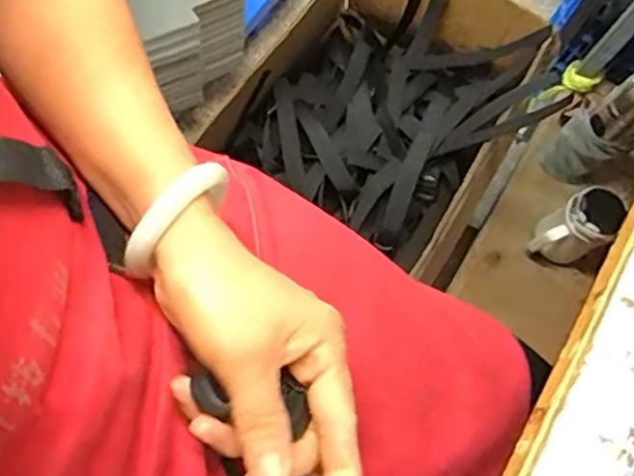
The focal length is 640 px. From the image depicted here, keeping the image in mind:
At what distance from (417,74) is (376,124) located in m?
0.152

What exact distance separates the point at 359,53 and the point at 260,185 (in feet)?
1.730

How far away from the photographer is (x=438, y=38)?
99.0cm

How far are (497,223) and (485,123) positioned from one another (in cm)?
24.7

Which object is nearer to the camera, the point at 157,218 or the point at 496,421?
the point at 157,218

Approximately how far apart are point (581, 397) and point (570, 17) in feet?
3.122

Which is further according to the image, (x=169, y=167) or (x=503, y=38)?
(x=503, y=38)

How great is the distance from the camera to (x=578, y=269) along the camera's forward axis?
100.9 centimetres

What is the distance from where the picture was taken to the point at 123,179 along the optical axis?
0.313m

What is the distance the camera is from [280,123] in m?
0.875

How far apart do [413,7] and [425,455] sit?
709 millimetres

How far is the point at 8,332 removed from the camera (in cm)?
23.5

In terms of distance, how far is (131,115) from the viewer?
31.2 centimetres

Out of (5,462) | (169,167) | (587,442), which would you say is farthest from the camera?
(587,442)

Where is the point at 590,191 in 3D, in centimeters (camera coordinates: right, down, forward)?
(37.5, -6.6, 92.1)

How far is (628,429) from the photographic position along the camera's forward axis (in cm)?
35.8

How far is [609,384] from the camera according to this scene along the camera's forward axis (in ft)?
1.200

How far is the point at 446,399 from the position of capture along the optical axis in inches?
16.20

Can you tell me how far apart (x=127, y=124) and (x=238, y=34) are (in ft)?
2.530

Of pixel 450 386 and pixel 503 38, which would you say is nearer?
pixel 450 386

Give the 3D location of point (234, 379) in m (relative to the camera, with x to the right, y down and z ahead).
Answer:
(-0.036, 0.061, 0.275)

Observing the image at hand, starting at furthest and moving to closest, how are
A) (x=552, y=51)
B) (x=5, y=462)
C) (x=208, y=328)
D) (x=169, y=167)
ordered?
1. (x=552, y=51)
2. (x=169, y=167)
3. (x=208, y=328)
4. (x=5, y=462)

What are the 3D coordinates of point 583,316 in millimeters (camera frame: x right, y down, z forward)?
(153, 45, 387)
